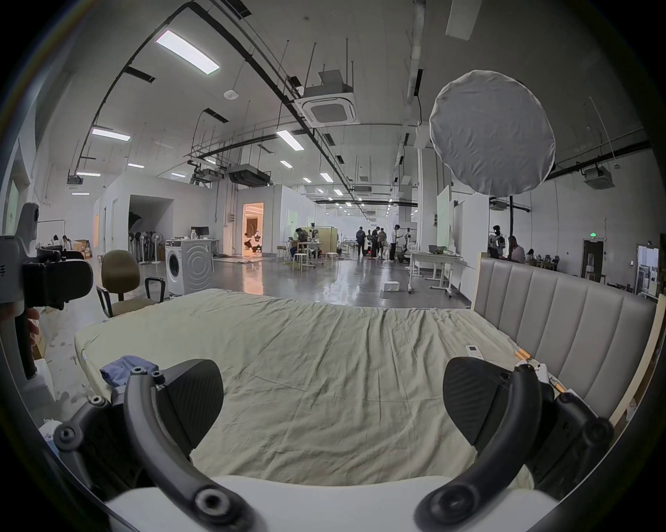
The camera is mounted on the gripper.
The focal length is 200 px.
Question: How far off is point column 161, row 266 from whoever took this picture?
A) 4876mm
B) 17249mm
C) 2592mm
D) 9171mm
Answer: A

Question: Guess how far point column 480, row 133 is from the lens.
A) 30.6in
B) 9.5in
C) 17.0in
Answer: A

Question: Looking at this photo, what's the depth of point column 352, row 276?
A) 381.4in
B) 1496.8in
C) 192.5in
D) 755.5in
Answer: C

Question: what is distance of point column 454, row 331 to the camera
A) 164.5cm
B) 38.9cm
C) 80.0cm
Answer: C

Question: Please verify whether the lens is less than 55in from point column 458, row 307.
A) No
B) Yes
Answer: A

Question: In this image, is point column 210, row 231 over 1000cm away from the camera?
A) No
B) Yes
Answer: A

